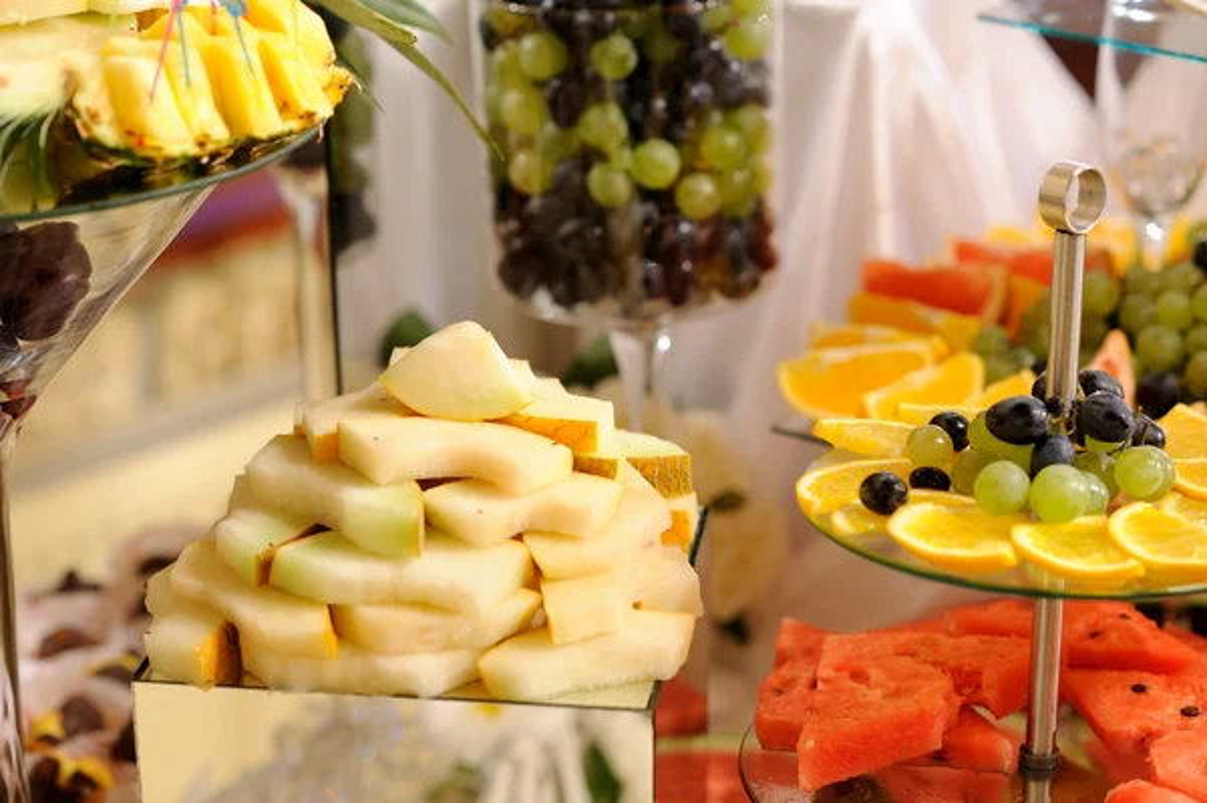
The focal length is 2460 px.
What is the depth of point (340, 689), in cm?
93.1
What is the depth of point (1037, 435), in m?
0.964
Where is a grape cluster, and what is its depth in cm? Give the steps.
Position in the image: (1037, 455)
Endpoints: (864, 484), (1161, 443)
Apparent span = sqrt((1161 - 864)**2 + (484 - 443)**2) = 300 px
Actual span ~ 11.8 cm
Depth = focal length * actual span / apparent span = 2460 * 11.8 / 300 = 96.8 cm
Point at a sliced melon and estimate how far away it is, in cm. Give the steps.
Position in the image: (403, 578)
Endpoints: (272, 570), (530, 576)
Apparent span = sqrt((530 - 272)**2 + (576 - 570)**2) = 258 px
Actual span ~ 9.6 cm
Depth = focal length * actual span / apparent span = 2460 * 9.6 / 258 = 91.5 cm
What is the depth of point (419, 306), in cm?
166.4
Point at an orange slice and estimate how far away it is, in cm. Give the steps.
Position in the image: (847, 375)
Endpoints: (781, 393), (934, 349)
Apparent span = sqrt((934 - 781)**2 + (393 - 349)**2) = 159 px
Actual span ~ 8.8 cm
Depth = focal length * actual span / apparent span = 2460 * 8.8 / 159 = 136.2 cm
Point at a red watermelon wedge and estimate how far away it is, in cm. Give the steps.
Position in the image: (948, 655)
Endpoints: (825, 645), (1026, 677)
Apparent span = sqrt((1026 - 825)**2 + (677 - 645)**2) = 204 px
Actual span ~ 8.9 cm
Depth = focal length * actual span / apparent span = 2460 * 8.9 / 204 = 107.3 cm
